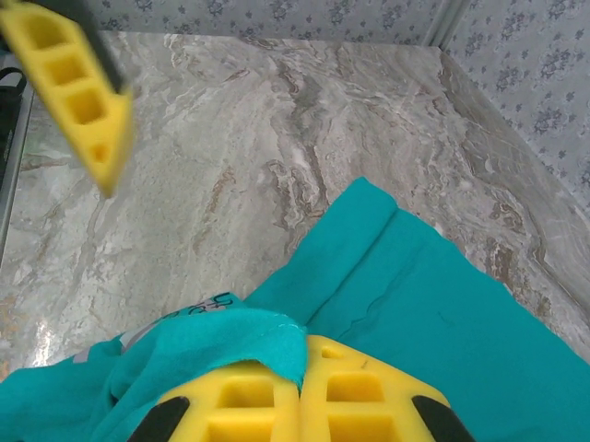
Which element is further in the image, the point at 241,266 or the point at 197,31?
the point at 197,31

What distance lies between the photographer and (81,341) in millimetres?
289

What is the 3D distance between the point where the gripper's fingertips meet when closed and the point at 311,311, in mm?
242

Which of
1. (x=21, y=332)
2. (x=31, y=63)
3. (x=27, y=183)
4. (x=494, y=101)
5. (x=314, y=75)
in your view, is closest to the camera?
(x=31, y=63)

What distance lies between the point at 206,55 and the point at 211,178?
0.258 metres

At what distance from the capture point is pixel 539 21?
579 millimetres

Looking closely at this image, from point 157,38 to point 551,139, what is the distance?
0.653 meters

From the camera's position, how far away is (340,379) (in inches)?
2.82

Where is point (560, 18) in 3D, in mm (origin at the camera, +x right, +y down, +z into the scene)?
(406, -312, 549)

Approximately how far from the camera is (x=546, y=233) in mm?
471

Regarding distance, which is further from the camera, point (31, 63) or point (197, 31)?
point (197, 31)

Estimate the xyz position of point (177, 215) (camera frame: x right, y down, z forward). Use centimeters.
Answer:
(-12.5, -0.6, 37.8)

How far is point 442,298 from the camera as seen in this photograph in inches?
14.69

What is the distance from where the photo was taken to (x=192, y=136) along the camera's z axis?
1.476 ft

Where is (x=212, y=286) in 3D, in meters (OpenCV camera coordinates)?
(-0.079, 0.062, 0.339)

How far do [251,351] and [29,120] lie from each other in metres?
0.476

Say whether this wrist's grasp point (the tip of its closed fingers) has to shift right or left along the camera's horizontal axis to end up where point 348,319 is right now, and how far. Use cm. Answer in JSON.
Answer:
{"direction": "right", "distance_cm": 4.7}

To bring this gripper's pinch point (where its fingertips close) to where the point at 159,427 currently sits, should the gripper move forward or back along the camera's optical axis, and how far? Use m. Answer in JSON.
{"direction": "back", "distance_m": 0.038}

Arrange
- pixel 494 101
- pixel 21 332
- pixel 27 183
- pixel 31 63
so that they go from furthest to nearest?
pixel 494 101 → pixel 27 183 → pixel 21 332 → pixel 31 63

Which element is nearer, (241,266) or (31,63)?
(31,63)

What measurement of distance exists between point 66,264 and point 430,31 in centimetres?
79.9

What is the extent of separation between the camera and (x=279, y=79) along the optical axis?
56.0 cm

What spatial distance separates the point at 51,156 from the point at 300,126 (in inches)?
11.87

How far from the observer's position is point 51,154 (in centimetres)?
39.3

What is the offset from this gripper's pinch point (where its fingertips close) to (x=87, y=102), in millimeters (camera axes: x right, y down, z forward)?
(-73, -76, 29)

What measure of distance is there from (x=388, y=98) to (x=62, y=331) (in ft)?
1.768

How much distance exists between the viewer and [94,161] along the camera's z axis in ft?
0.403
